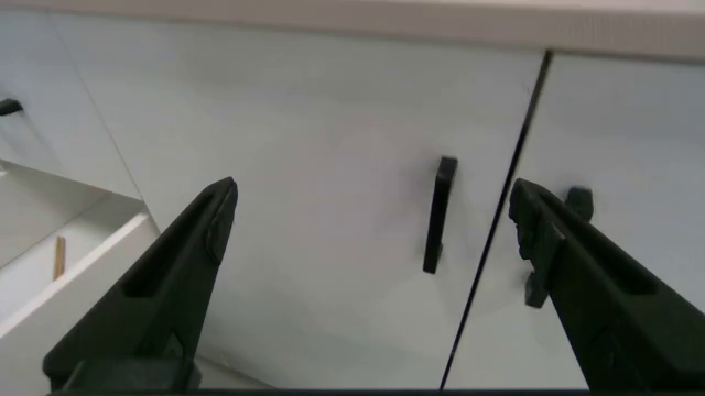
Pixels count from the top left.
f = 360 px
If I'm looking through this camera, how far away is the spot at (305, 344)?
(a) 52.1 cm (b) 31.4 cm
a
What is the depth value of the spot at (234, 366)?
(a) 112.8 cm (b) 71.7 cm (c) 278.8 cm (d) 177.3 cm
b
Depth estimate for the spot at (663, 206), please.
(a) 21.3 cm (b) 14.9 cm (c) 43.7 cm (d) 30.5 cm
a
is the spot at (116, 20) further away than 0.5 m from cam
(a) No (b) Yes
a
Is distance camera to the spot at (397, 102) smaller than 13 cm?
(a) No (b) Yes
a
